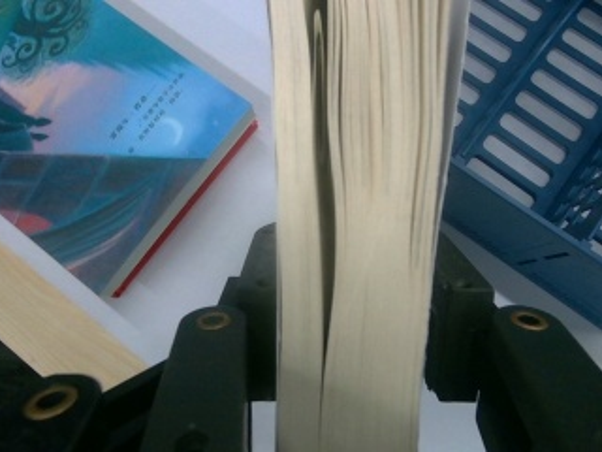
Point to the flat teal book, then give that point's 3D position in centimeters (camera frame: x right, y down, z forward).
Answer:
(70, 132), at (-16.4, -6.6, 29.3)

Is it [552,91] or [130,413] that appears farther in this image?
[552,91]

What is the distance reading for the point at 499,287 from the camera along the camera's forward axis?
0.999 ft

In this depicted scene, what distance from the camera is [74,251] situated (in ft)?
0.919

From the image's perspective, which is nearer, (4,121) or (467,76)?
(4,121)

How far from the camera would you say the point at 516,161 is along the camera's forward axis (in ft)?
1.044

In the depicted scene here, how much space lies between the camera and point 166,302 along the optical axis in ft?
1.048

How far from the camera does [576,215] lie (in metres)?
0.257

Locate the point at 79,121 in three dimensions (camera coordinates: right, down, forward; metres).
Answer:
(-0.158, -0.075, 0.294)

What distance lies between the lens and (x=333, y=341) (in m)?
0.069

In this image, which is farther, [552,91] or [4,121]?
[552,91]

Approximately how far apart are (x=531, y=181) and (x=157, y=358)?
0.320 metres

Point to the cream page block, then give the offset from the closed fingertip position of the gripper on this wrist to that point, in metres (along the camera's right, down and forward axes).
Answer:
(362,189), offset (-0.001, -0.012, -0.047)

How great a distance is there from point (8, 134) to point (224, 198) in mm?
159

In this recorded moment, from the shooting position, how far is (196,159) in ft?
0.933

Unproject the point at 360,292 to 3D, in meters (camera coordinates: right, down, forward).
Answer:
(0.010, 0.011, 0.068)

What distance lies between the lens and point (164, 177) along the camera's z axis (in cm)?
28.4

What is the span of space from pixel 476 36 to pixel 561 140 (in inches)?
4.30

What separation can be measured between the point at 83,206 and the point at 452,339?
0.908 feet
